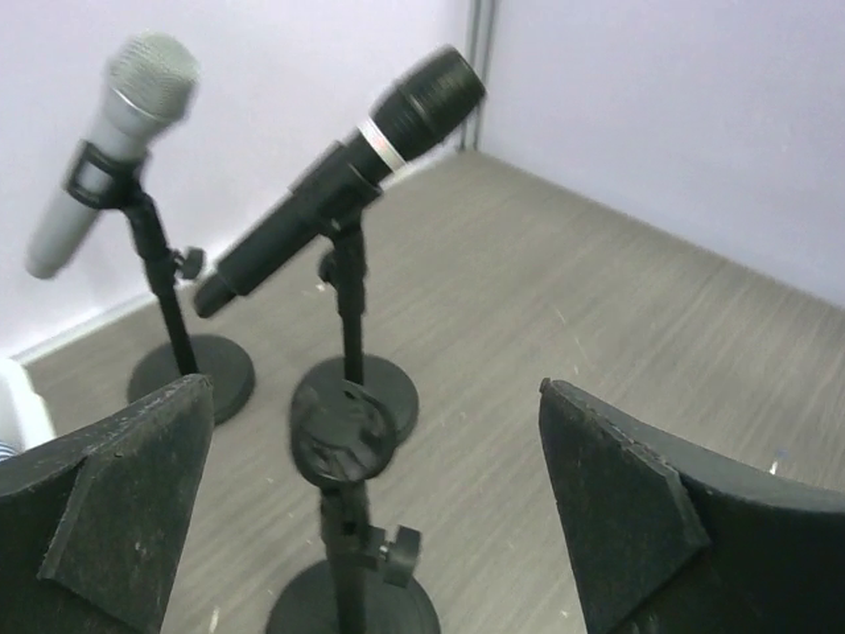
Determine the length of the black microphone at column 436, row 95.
9.0in
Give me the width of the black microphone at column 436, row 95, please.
1.5in
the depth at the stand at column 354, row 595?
11.7in
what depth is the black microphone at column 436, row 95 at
12.2in
